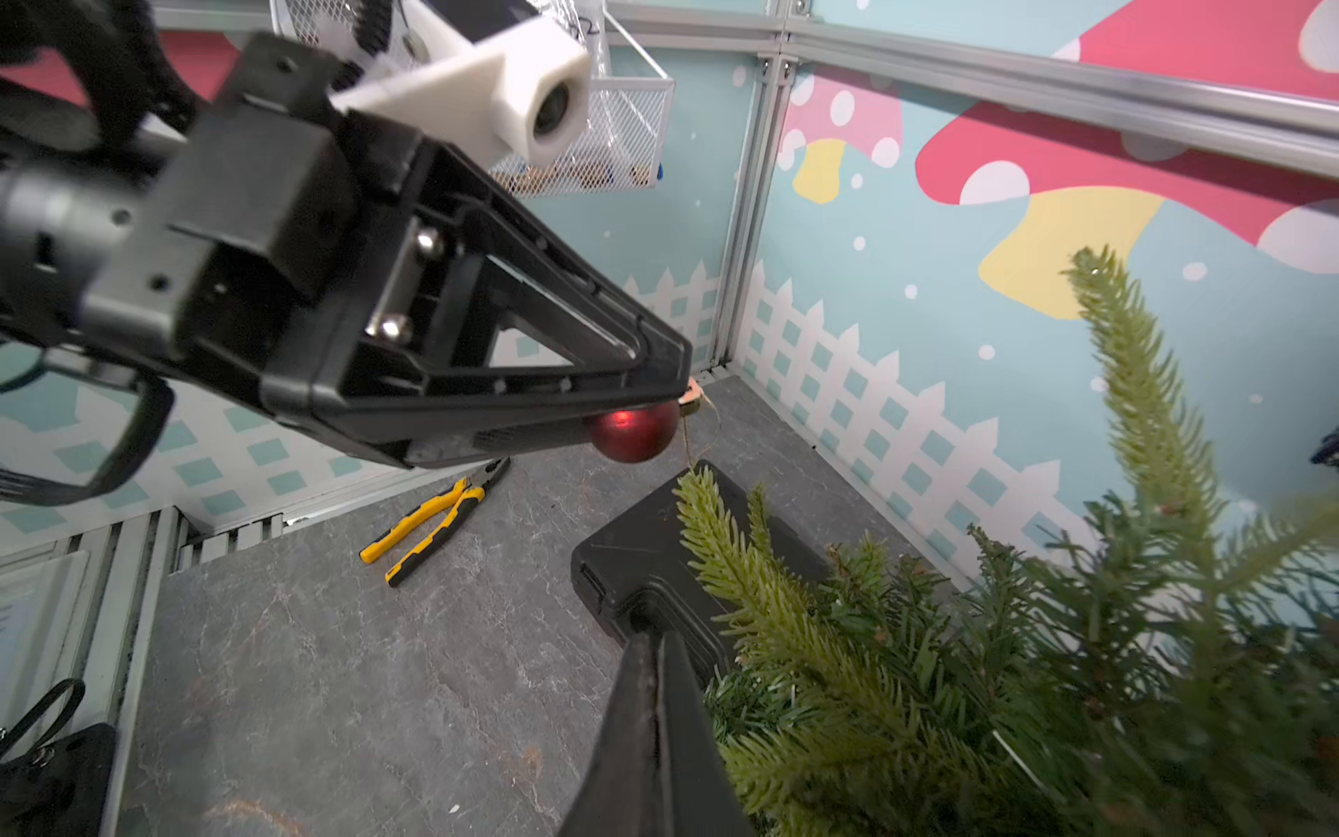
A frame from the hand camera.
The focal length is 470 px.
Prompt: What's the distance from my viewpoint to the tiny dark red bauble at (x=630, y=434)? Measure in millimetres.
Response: Roughly 128 millimetres.

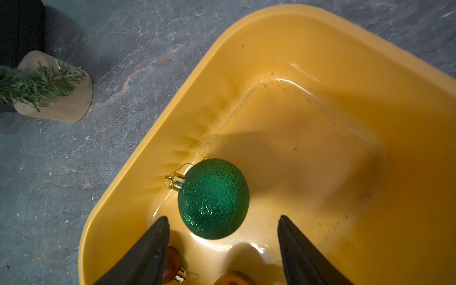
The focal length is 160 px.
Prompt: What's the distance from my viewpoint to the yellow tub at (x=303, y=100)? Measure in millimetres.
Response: Roughly 149 millimetres.

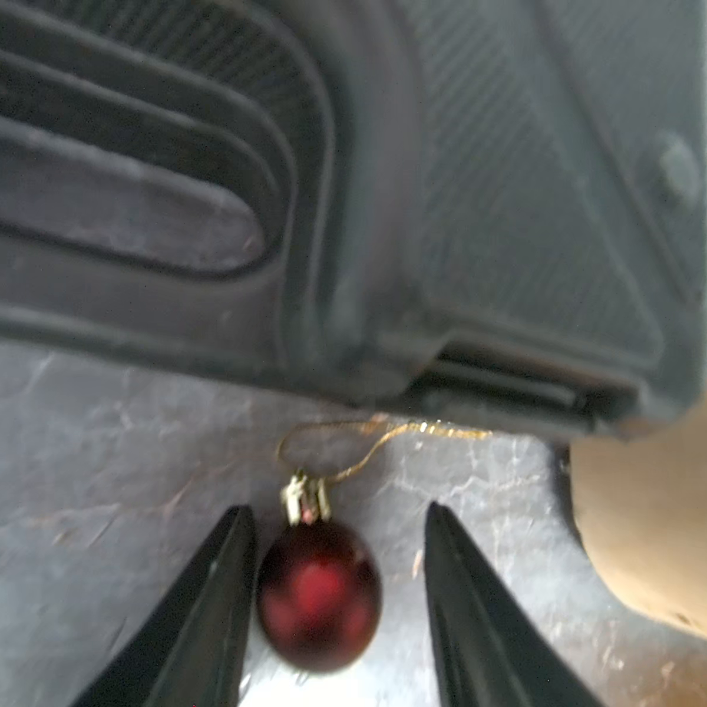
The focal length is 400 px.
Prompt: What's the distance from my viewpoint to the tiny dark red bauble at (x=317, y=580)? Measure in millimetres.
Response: Roughly 81 millimetres.

